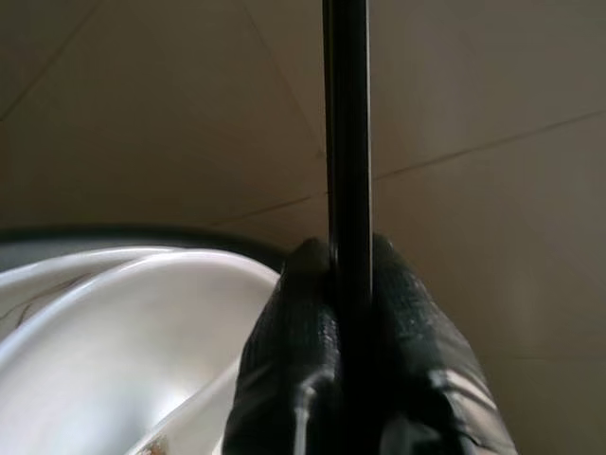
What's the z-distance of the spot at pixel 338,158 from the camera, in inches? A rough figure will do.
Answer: ~3 in.
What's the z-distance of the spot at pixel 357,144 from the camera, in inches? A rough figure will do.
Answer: ~3 in.
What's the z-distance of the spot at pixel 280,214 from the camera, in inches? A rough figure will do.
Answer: ~14 in.
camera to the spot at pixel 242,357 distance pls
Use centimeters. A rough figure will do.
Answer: ~6 cm.
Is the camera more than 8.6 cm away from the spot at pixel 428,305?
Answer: No.
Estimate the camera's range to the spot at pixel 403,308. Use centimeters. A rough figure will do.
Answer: ~6 cm.
